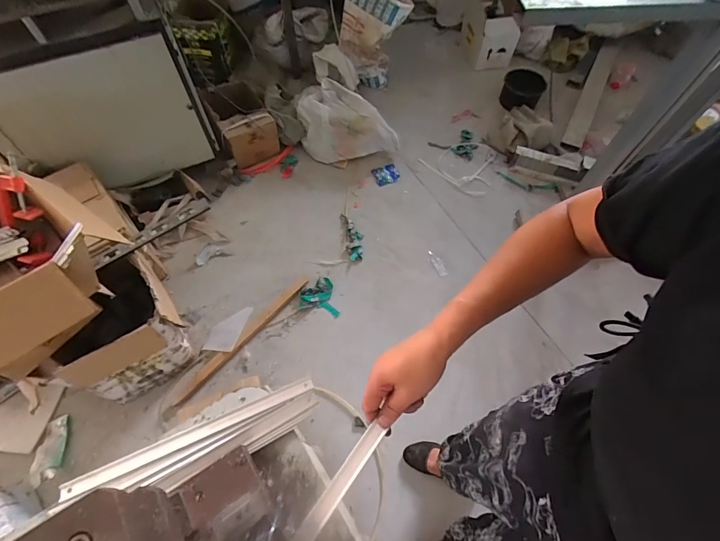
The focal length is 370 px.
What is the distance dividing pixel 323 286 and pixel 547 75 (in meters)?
1.73

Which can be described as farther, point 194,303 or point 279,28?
point 279,28

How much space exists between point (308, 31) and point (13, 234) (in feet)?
5.72

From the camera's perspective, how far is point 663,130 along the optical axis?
1163 mm

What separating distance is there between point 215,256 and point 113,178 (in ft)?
1.77

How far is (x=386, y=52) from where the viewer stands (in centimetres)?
206.7

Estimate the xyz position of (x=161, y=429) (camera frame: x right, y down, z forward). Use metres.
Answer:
(-0.704, 0.562, 1.325)

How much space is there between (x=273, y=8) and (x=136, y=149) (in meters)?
1.32

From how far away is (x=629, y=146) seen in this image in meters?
1.13

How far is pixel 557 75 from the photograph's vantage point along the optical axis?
2080 millimetres

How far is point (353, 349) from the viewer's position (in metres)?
1.50

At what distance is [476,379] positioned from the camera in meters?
1.49

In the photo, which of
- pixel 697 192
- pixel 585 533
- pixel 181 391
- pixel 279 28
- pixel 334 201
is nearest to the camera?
pixel 697 192

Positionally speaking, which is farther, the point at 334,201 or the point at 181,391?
the point at 334,201

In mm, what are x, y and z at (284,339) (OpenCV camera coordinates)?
(-304, 275, 1498)

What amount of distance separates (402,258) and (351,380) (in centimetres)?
58.8

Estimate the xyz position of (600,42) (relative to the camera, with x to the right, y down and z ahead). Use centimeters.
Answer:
(141.6, -133.6, 219.9)

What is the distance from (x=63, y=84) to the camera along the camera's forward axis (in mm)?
1297

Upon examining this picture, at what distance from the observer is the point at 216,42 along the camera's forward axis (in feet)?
6.41

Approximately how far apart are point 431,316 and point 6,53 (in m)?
1.71

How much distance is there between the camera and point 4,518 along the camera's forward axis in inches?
41.37

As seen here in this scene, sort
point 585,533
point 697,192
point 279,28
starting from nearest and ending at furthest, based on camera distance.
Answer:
point 697,192
point 585,533
point 279,28

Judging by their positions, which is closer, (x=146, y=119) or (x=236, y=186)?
(x=146, y=119)
